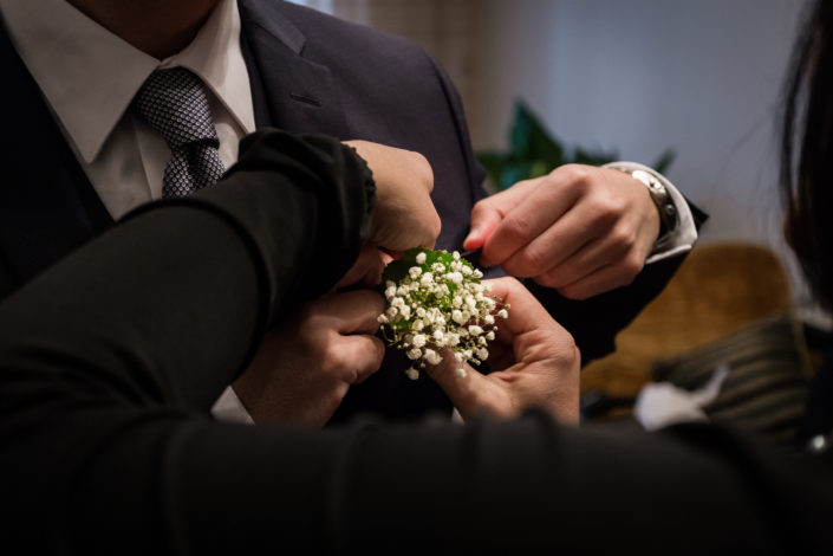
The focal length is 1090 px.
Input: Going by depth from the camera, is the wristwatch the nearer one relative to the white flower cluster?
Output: no
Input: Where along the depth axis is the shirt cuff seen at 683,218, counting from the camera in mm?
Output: 868 millimetres
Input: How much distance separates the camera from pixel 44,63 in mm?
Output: 741 millimetres
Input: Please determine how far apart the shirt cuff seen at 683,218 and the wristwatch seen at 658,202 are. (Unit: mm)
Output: 24 millimetres
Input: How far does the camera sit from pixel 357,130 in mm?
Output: 850 millimetres
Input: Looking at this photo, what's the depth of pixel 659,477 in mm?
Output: 471 millimetres
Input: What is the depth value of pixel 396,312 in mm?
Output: 686 millimetres
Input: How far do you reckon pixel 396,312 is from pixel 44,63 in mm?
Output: 298 millimetres
